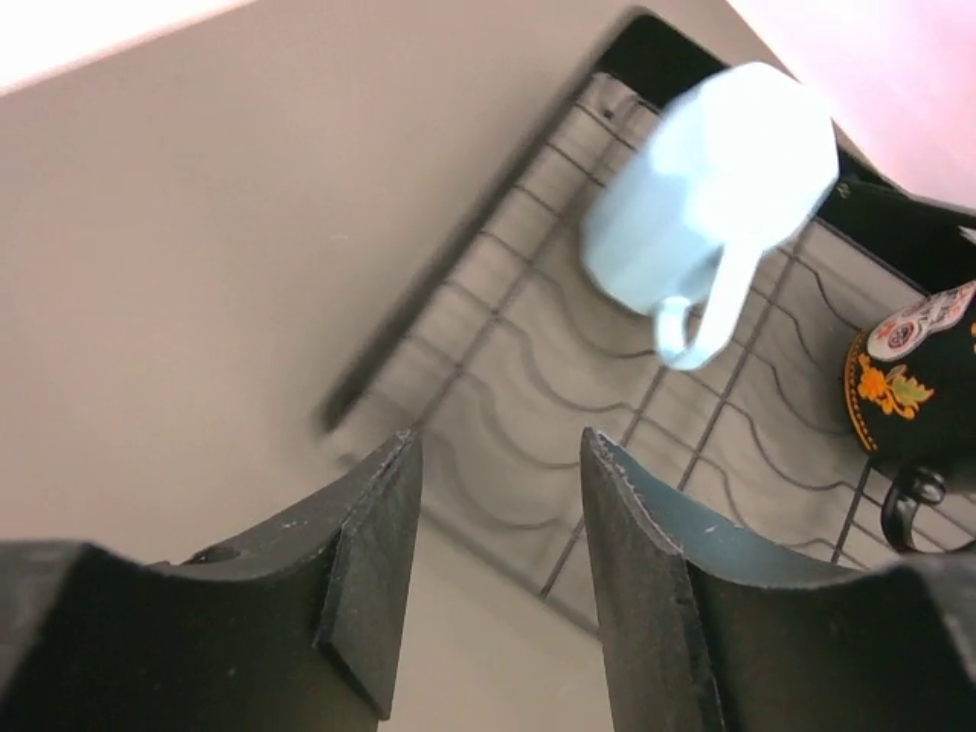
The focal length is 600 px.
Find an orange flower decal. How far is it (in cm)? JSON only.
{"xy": [912, 382], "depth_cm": 29.1}
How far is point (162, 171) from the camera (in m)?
0.318
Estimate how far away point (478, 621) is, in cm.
28.7
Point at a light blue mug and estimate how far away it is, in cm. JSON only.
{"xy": [709, 183], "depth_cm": 23.5}
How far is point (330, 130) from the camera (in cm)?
34.3
